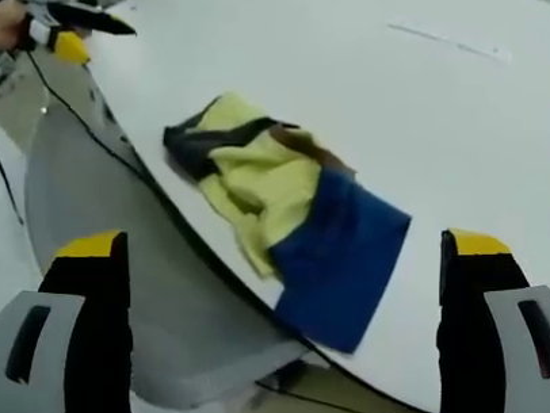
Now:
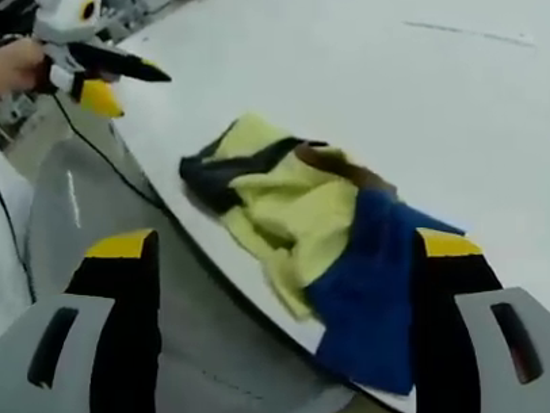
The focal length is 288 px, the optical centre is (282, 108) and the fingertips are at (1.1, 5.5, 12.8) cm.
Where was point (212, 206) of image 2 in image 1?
[191, 173]
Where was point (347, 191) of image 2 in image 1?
[312, 169]
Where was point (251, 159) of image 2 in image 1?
[229, 133]
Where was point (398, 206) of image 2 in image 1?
[355, 188]
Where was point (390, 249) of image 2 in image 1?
[347, 224]
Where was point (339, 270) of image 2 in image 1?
[300, 237]
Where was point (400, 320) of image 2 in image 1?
[350, 286]
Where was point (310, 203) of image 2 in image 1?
[279, 177]
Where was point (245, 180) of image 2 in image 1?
[223, 152]
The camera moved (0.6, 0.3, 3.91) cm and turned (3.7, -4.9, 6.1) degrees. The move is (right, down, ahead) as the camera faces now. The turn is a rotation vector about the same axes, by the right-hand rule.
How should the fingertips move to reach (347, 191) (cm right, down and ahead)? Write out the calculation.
In image 1: (312, 169)
Lens distortion: small
Without the rotation = (312, 169) rotated by (-3.7, 4.9, -6.1) degrees = (345, 185)
Shift in y = 185 - 191 = -6 px, too small to triangulate
Depth ≈ 27.2 cm
Right of the camera ≈ 6.5 cm
Down from the camera ≈ 8.2 cm
From the fingertips = (right, down, depth) - fingertips = (6.5, 8.2, 27.2) - (1.1, 5.5, 12.8) = (5.4, 2.7, 14.4) cm
Between the fingers? no
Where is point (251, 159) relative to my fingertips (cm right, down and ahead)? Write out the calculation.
In image 1: (229, 133)
Lens distortion: small
Without the rotation = (229, 133) rotated by (-3.7, 4.9, -6.1) degrees = (258, 156)
Shift in x = 258 - 251 = 7 px, too small to triangulate
Depth ≈ 36.3 cm
Right of the camera = (x - centre x) × depth / focal length = (251 - 282) × 36.3 / 288 = -3.9 cm
Down from the camera = (y - centre y) × depth / focal length = (159 - 108) × 36.3 / 288 = 6.4 cm
From the fingertips = (right, down, depth) - fingertips = (-3.9, 6.4, 36.3) - (1.1, 5.5, 12.8) = (-5.0, 0.9, 23.5) cm
Between the fingers? no
